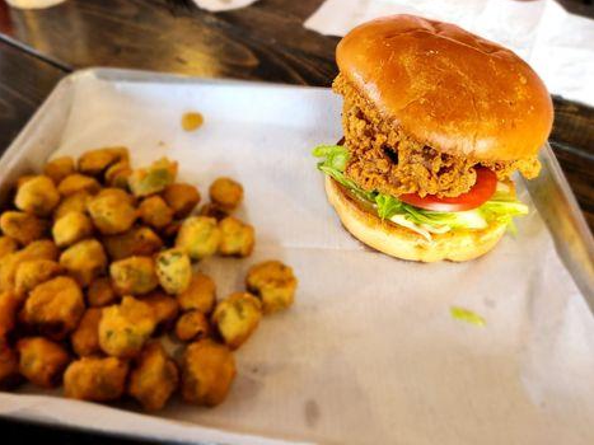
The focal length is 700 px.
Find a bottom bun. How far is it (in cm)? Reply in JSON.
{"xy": [407, 237], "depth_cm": 36.4}
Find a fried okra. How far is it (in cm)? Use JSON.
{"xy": [153, 378], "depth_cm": 30.3}
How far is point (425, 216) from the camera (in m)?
0.37
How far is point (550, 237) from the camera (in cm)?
37.5
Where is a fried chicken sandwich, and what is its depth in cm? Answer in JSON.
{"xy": [431, 137], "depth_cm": 33.7}
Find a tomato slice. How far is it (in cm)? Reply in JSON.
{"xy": [461, 200], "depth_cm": 35.8}
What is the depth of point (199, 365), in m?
0.31
